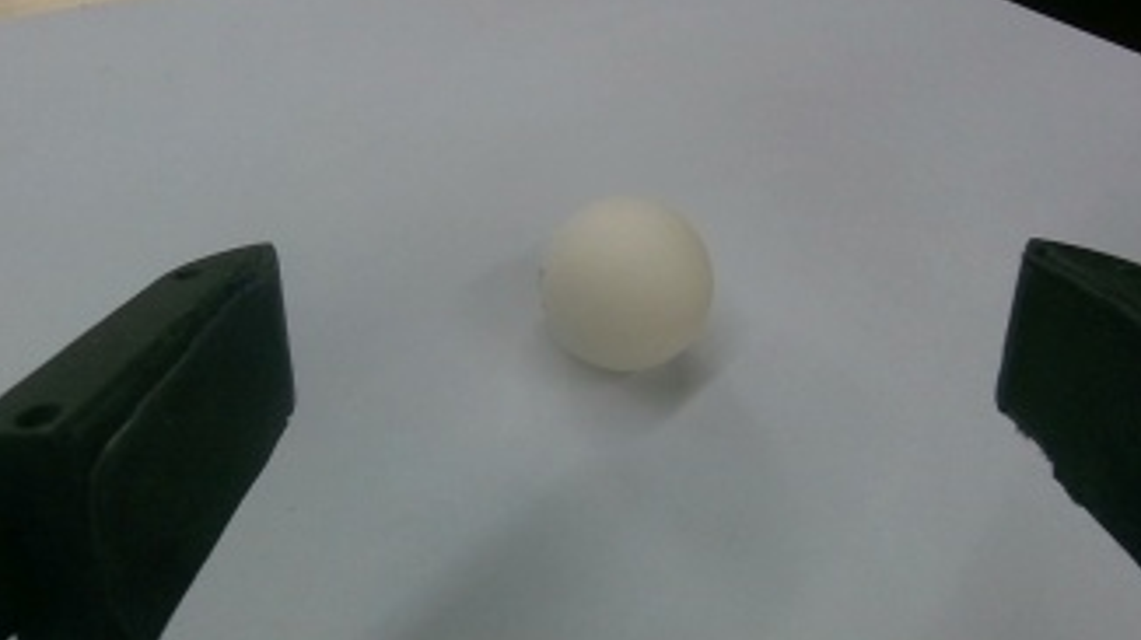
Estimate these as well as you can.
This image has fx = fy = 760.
the white ball width: 0.038 meters.
depth to the white ball: 0.161 meters.
